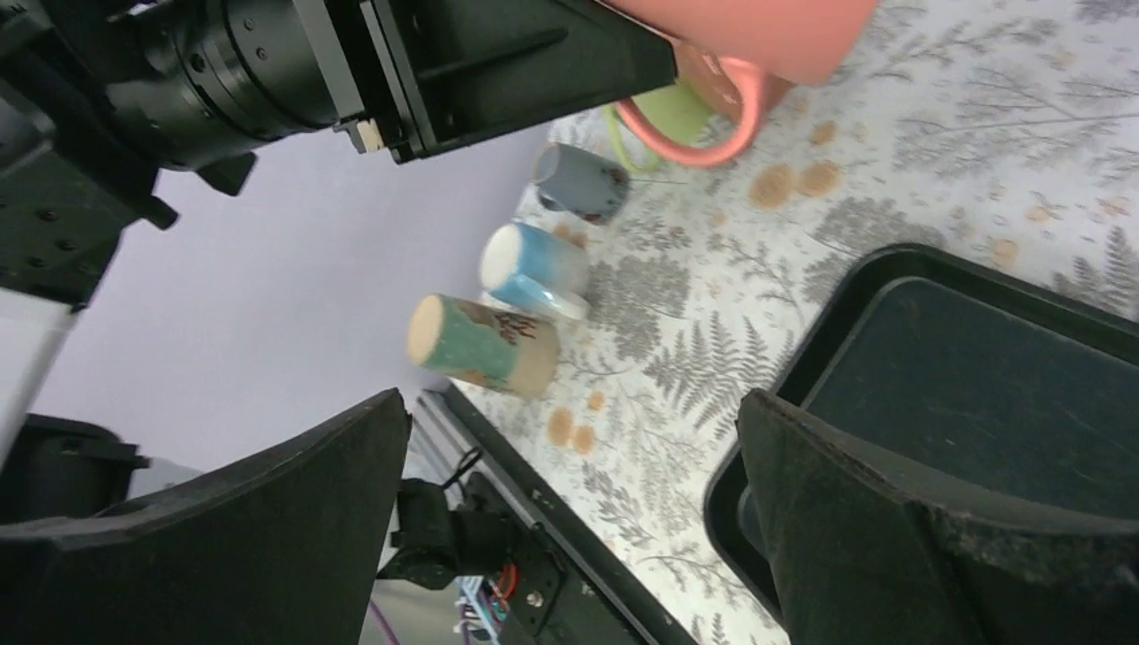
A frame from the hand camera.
width of the green mug seen at x=488, y=346? I need it in centimeters. No need to be exact.
=> 8
Length of the green mug seen at x=488, y=346? I need it in centimeters. No need to be exact.
=> 16
